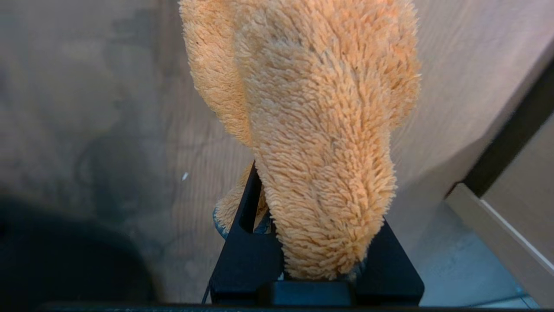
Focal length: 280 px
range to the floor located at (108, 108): 343 mm
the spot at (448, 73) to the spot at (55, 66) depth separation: 128 mm
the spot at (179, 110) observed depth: 363 mm
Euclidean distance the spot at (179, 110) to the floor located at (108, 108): 85 mm
